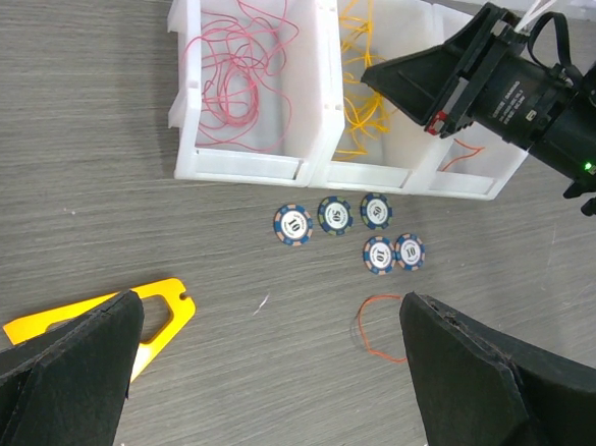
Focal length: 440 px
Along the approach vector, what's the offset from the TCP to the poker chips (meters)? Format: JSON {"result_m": 0.220}
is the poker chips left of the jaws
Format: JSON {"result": false}
